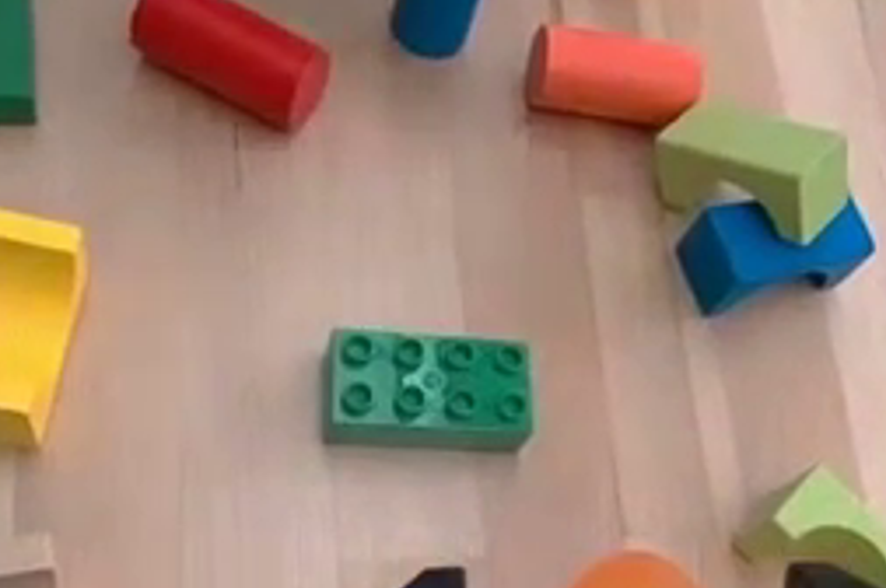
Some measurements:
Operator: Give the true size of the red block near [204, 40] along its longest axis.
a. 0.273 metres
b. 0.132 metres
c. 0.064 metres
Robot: c
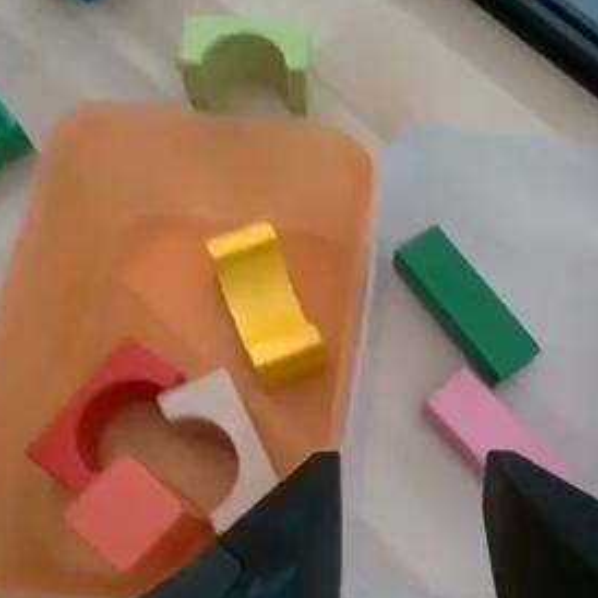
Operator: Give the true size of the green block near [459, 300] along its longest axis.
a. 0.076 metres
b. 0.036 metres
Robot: a
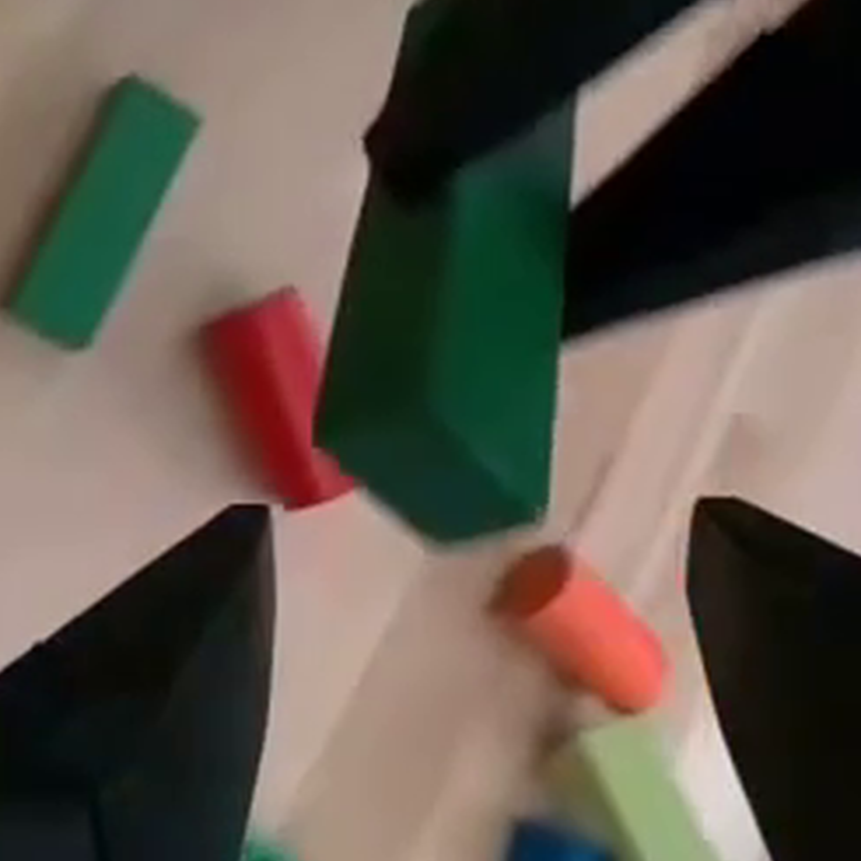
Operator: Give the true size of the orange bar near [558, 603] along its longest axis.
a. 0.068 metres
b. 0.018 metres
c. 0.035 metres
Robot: a
